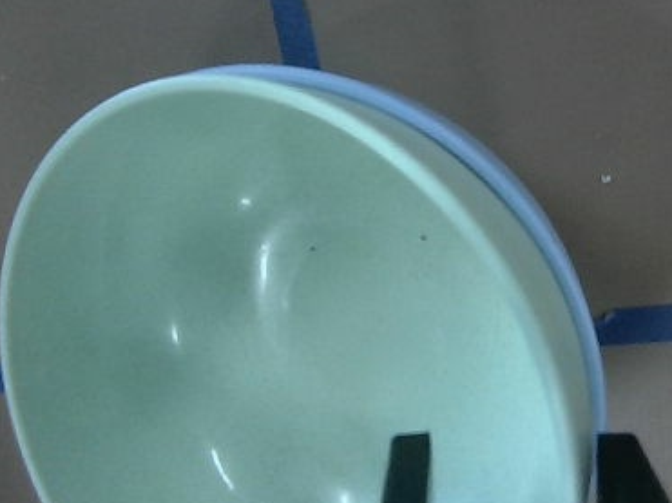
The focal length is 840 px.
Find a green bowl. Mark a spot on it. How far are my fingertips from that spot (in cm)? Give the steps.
Where the fingertips would meet: at (513, 485), depth ~ 16.0 cm
Green bowl: at (259, 283), depth ~ 22.3 cm
Ahead = object depth - fingertip depth = 22.3 - 16.0 = 6.3 cm
Right of the fingertips ~ -6.2 cm
Down from the fingertips ~ -3.1 cm
Distance = sqrt(ahead**2 + right**2 + down**2) = sqrt(6.3**2 + (-6.2)**2 + (-3.1)**2) = 9.4 cm
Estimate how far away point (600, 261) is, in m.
0.215
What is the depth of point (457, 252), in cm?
20.7
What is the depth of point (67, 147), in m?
0.171
